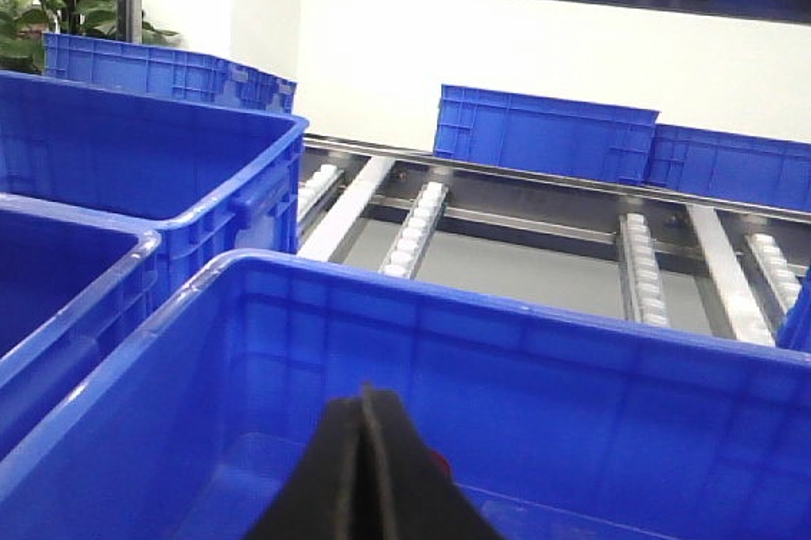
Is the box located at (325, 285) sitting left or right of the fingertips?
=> left
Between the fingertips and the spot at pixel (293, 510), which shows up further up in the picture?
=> the fingertips
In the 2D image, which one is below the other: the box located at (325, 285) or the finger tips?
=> the finger tips
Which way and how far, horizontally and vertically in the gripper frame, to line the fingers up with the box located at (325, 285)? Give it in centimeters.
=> left by 2.1 and down by 12.0
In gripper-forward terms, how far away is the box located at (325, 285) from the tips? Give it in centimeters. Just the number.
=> 34.9
